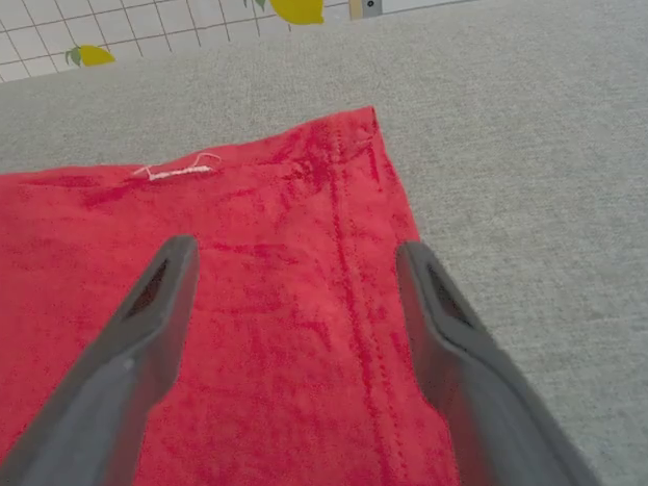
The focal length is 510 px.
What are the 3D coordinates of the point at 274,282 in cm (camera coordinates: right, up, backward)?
(-1.5, -1.2, -15.4)

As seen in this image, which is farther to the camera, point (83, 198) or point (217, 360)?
point (83, 198)

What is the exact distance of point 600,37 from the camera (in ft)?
0.812

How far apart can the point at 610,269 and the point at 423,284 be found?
0.082 meters

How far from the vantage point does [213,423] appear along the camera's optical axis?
0.128 m

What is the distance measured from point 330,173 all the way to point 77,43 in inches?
30.45

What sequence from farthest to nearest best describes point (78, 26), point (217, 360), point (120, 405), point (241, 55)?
point (78, 26), point (241, 55), point (217, 360), point (120, 405)

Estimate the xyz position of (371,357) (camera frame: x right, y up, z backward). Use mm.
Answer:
(12, -29, -135)

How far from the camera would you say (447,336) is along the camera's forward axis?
8.5cm

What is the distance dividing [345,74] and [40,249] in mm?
160

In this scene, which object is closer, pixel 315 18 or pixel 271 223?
pixel 271 223

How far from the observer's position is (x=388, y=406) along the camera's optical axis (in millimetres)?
125

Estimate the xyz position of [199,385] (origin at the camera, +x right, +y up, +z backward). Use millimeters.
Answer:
(-32, -37, -134)

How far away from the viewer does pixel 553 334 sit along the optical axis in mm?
139

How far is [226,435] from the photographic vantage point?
0.411 ft

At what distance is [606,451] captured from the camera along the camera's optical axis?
0.119 meters

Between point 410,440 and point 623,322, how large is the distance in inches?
2.55

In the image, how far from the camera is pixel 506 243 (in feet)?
0.528

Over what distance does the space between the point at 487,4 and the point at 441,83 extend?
0.326 ft

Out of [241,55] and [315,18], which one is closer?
[241,55]

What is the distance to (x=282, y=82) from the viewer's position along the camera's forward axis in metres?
0.252

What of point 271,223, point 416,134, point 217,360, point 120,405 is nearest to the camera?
point 120,405

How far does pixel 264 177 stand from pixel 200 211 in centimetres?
2.7
